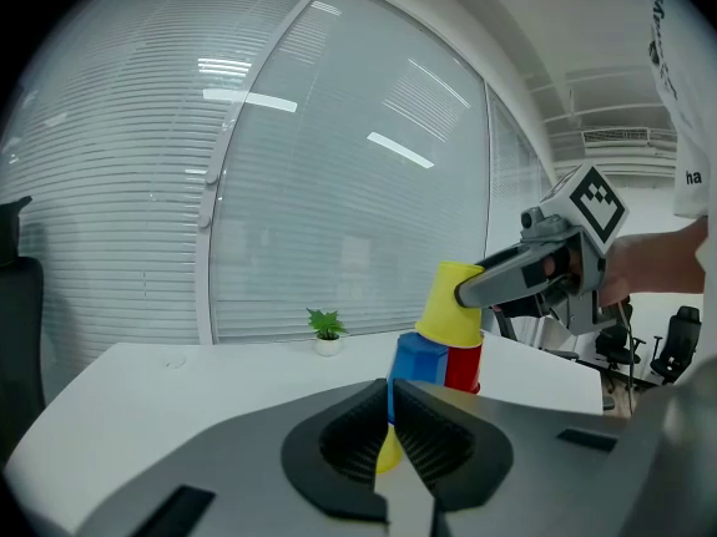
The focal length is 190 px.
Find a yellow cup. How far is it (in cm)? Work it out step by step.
Position in the image: (448, 323)
Opposite edges: (447, 346), (458, 263)
Span in pixels = √((458 − 447)² + (346 − 263)²) = 84 px
Real span ≈ 7.9 cm
Distance = focal length × real span / span in pixels = 190 × 7.9 / 84 = 17.9 cm
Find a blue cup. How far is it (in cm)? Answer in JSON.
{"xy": [419, 359], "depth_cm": 14.8}
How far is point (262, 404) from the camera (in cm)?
22.9
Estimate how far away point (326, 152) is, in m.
0.429
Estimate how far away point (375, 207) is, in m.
0.543
